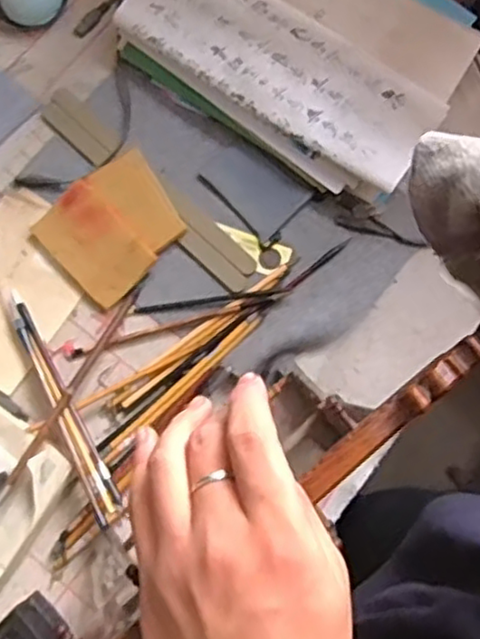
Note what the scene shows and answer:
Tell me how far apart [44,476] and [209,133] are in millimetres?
391

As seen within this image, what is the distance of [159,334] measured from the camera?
2.273 ft

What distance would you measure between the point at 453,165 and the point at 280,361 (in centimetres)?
40.3

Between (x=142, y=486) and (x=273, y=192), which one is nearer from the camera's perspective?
(x=142, y=486)

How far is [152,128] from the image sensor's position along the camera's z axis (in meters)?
0.715

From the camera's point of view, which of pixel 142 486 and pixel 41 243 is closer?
pixel 142 486

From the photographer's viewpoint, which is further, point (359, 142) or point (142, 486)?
point (359, 142)

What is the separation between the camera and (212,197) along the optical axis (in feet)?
2.319

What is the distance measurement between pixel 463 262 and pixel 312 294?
0.347m

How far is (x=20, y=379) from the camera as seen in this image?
2.250 ft

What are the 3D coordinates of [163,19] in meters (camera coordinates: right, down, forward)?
(-0.080, -0.317, 0.682)

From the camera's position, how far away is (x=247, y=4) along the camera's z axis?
26.37 inches

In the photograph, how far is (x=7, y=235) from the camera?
2.318 ft

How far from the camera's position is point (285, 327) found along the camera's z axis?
66.8 cm

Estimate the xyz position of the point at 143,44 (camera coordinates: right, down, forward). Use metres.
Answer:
(-0.102, -0.291, 0.686)

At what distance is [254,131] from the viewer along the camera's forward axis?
2.263 feet

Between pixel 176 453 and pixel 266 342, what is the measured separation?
35.0 centimetres

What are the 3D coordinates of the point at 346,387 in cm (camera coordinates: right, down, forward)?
(10.7, 6.7, 67.8)

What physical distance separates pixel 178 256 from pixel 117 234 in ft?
0.220

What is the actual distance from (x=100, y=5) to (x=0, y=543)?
1.888 feet

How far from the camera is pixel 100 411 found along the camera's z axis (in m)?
0.679
